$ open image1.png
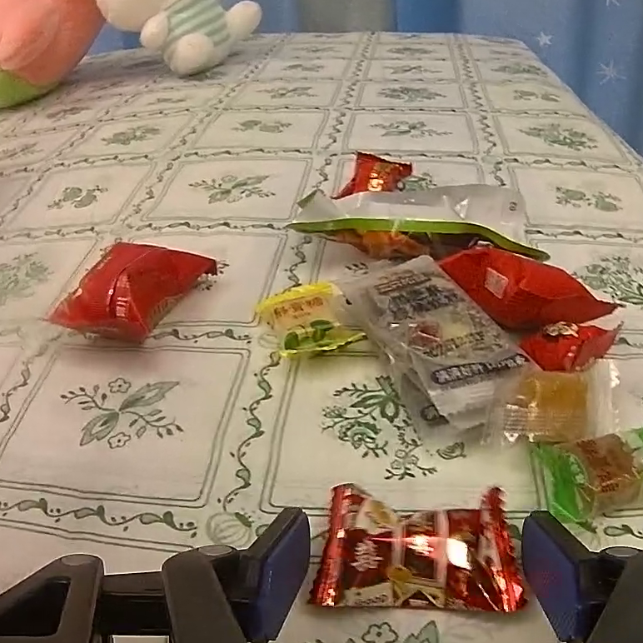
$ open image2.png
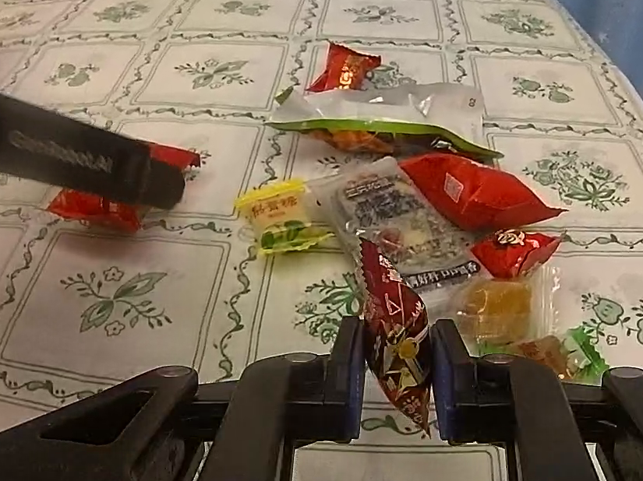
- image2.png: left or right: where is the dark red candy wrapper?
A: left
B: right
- B
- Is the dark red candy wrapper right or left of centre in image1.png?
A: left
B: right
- A
